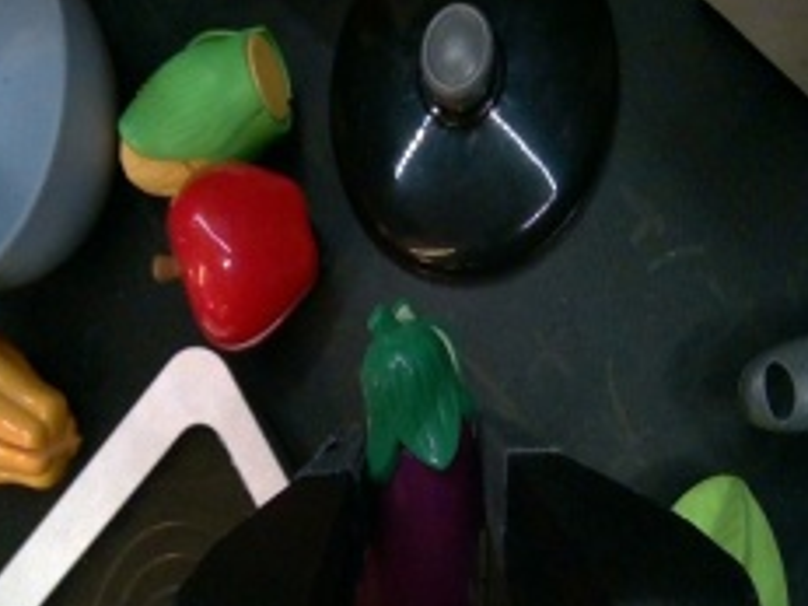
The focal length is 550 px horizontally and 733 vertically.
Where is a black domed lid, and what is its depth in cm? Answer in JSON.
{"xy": [473, 92], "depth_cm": 20.1}
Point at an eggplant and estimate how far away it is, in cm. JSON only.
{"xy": [417, 586], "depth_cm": 12.2}
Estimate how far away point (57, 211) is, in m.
0.23
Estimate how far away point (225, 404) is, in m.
0.22
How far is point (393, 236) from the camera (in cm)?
22.0
